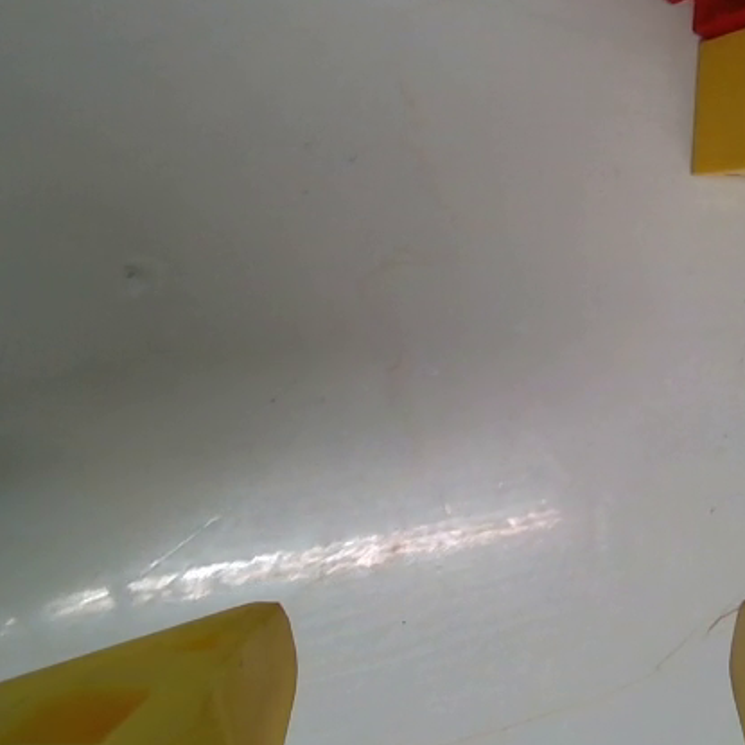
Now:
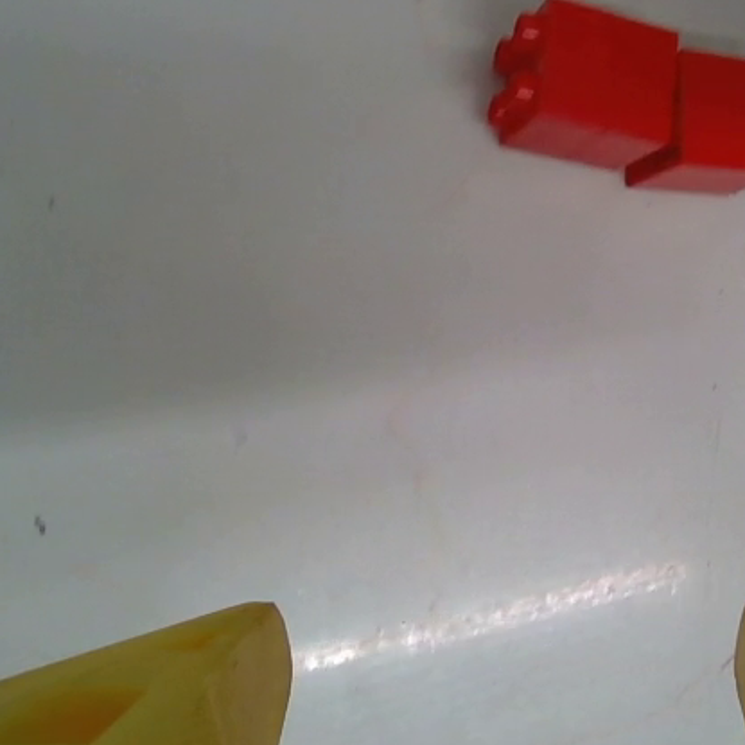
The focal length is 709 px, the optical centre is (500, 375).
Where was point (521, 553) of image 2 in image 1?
[514, 485]
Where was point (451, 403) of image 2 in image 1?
[450, 279]
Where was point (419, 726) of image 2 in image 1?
[367, 699]
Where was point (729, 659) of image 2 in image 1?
[717, 619]
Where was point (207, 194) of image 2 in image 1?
out of view
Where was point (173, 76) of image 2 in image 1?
out of view
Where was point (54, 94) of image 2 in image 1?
out of view
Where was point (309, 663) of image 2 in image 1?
hidden
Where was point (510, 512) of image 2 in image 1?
[507, 432]
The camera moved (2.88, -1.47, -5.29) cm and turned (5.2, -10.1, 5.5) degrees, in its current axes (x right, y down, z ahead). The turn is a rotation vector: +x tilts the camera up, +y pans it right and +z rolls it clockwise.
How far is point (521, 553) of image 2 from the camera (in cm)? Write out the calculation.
In image 1: (514, 485)
Lens distortion: small
With the camera's turn undone = (514, 485) rotated by (-5.2, 10.1, -5.5) degrees = (656, 547)
Disparity in x = 656 - 521 = 135 px
Pixels from centre = 656 - 500 = 156 px
Depth = (focal length * move right - pixels from centre * move ahead) / disparity = (709 * 2.88 - 156 * (-5.29)) / 135 = (2041.92 - (-825.24)) / 135 = 2867.16 / 135 = 21.2 cm
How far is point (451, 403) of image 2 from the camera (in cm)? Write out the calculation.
In image 1: (450, 279)
Lens distortion: small
With the camera's turn undone = (450, 279) rotated by (-5.2, 10.1, -5.5) degrees = (569, 343)
Disparity in x = 569 - 451 = 118 px
Pixels from centre = 569 - 500 = 69 px
Depth = (focal length * move right - pixels from centre * move ahead) / disparity = (709 * 2.88 - 69 * (-5.29)) / 118 = (2041.92 - (-365.01)) / 118 = 2406.93 / 118 = 20.4 cm
